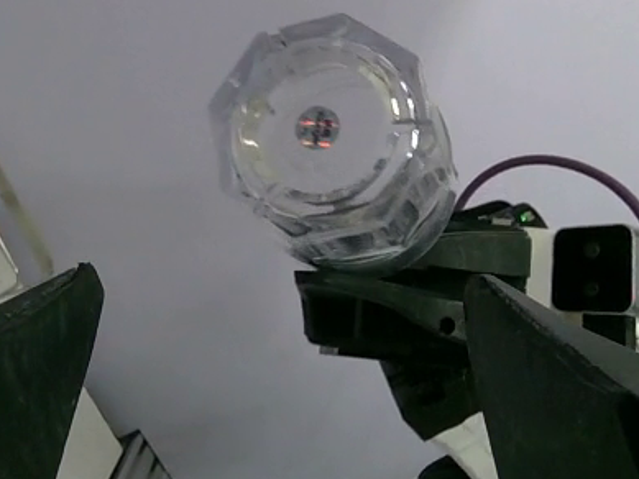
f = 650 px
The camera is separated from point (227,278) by 81.6 centimeters.
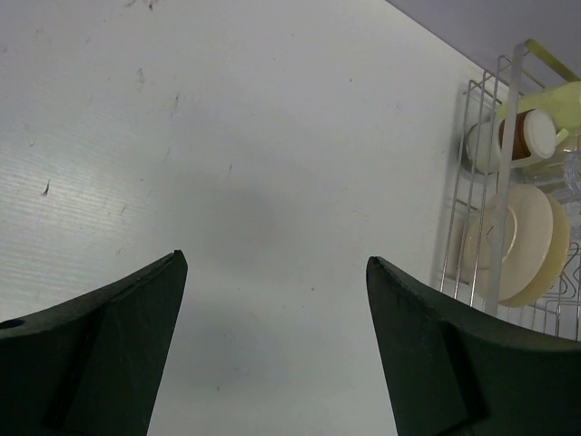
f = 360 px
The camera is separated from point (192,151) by 36.0 centimeters.
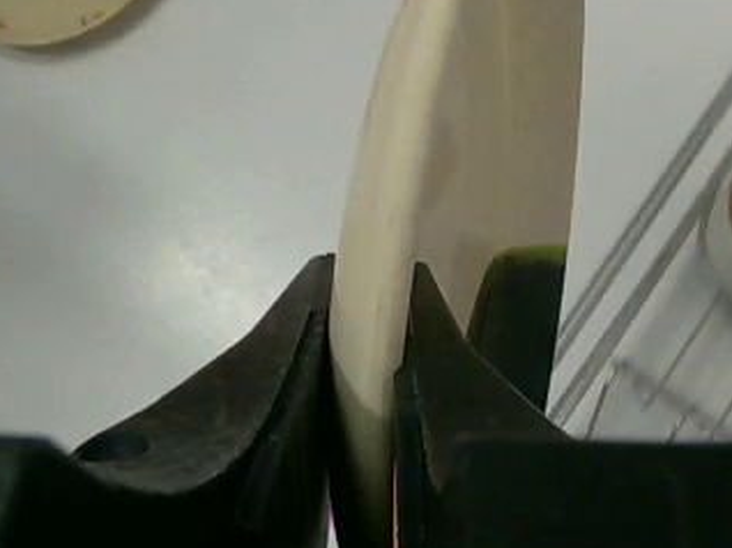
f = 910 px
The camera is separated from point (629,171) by 47.9 centimeters.
